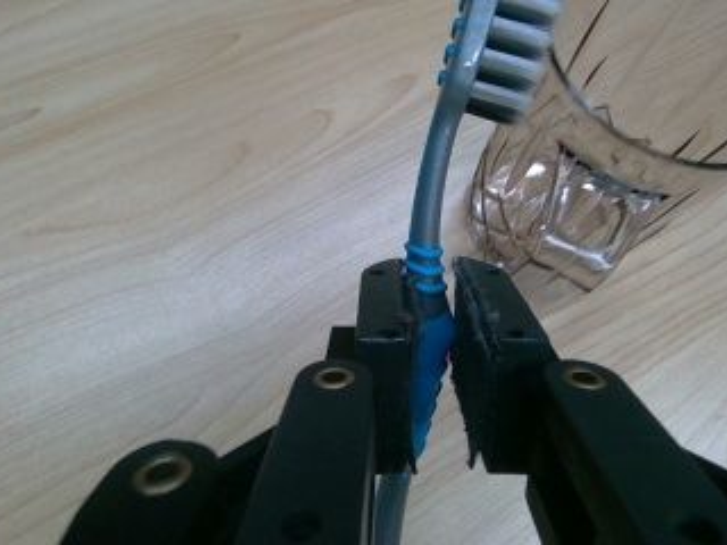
Taking 100 mm as the threshold, is point [707, 423] beyond it from the camera? Return a boolean. -> True
Straight-line distance, point [634, 278] to point [519, 398] in millimetres? -> Approximately 173 mm.
Which one is closer to the lens, point [696, 282] or point [519, 398], in this image? -> The closer one is point [519, 398].
From this vantage point, how far off is point [453, 191] in millimetres? -> Roughly 229 mm.
